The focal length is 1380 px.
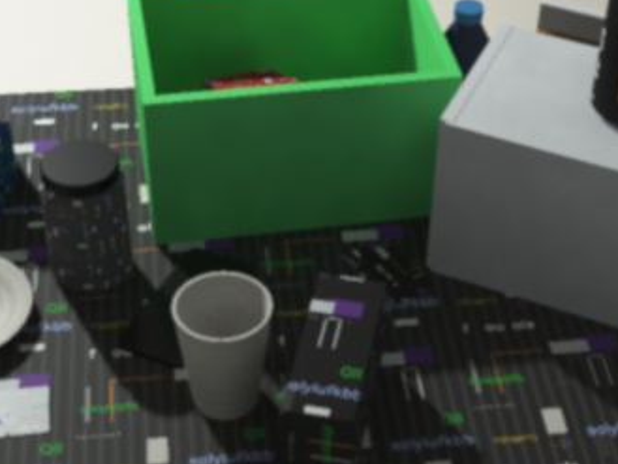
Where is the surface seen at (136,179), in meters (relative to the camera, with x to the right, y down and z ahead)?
(-0.181, -0.055, 1.450)

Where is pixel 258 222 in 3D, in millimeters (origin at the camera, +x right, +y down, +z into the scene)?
(-50, -9, 1377)

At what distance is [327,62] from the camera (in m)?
1.496

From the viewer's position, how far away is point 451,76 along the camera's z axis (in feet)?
4.273

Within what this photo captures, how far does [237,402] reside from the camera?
1185 mm

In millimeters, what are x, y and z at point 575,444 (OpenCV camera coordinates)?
(231, 184, 1183)

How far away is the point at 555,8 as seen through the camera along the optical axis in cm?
141.2

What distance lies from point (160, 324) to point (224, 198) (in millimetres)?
149

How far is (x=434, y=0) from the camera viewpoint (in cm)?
290.6

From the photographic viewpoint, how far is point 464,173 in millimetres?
1258

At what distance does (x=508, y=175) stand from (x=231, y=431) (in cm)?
33.5

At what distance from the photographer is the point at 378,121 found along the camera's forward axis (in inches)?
51.97

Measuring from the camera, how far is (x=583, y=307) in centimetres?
129.5

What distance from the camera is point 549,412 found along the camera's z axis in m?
1.210
